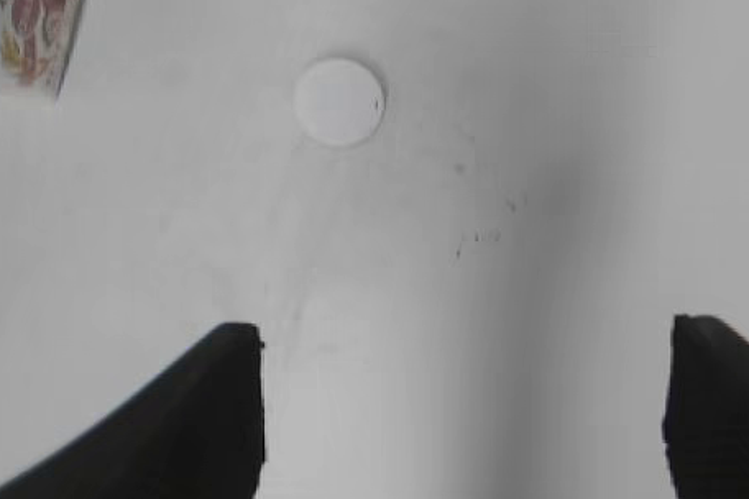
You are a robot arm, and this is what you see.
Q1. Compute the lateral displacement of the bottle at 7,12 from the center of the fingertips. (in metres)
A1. left by 0.156 metres

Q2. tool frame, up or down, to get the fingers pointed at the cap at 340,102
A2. down

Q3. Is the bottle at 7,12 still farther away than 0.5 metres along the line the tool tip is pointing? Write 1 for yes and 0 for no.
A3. 0

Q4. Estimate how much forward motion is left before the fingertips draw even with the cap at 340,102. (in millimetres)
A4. approximately 244 millimetres

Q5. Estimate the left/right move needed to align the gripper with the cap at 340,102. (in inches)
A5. left by 2.1 inches

